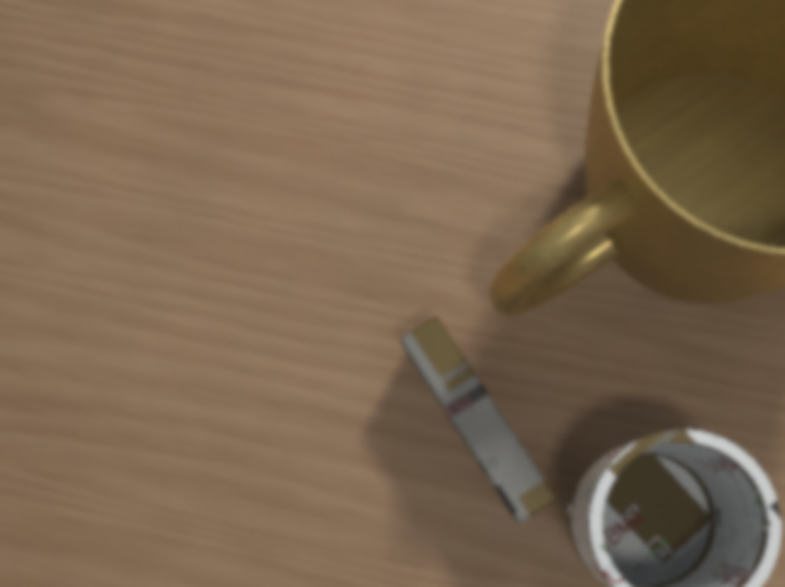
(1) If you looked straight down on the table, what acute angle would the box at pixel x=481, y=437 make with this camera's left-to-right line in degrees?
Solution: 57
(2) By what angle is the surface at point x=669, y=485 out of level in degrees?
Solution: 0
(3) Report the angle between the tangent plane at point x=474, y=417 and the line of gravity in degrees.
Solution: 89
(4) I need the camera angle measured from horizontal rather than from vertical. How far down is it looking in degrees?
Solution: 79
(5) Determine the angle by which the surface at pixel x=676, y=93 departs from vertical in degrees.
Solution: 90
